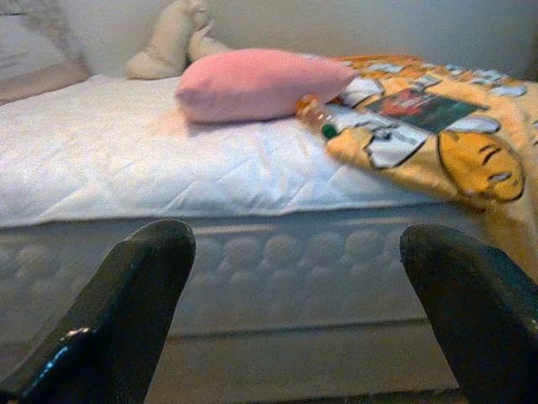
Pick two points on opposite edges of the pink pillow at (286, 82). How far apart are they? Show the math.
True span ≈ 35.3 cm
Edges: (178, 89), (352, 78)
Span in the image = √((352 − 178)² + (89 − 78)²) = 174 px
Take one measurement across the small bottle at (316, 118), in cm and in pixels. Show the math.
True span ≈ 4.7 cm
Edges: (308, 126), (326, 109)
Span in the image = √((326 − 308)² + (126 − 109)²) = 25 px
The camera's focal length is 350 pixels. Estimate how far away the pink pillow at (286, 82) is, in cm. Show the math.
Depth = focal length × true span / span in the image = 350 × 35.3 / 174 = 71.0 cm
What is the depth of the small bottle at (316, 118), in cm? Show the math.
Depth = focal length × true span / span in the image = 350 × 4.7 / 25 = 65.8 cm
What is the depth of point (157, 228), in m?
0.09
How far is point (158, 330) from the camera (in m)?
0.08
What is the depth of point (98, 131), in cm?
71.5
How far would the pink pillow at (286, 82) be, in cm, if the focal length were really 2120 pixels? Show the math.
Depth = focal length × true span / span in the image = 2120 × 35.3 / 174 = 430.1 cm
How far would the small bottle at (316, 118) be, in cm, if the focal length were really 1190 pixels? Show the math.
Depth = focal length × true span / span in the image = 1190 × 4.7 / 25 = 223.7 cm
